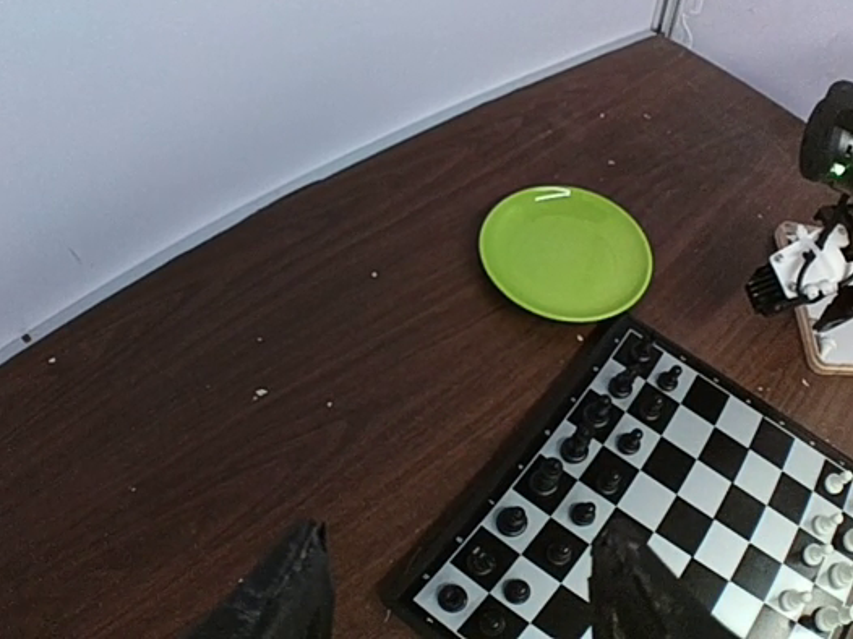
To point right at the white chessman at (842, 574), the image-frame shift for the gripper is down.
To line the gripper up with the white chessman at (842, 574), it needs to move 26.7 cm right.
The distance between the lens and the green plate at (561, 248) is 47.5 cm.
Seen from the wrist camera, the green plate at (561, 248) is offset from the fingertips by 8.8 cm right.
The fingertips lie closer to one of the board at (724, 492) and the white pawn at (835, 484): the board.
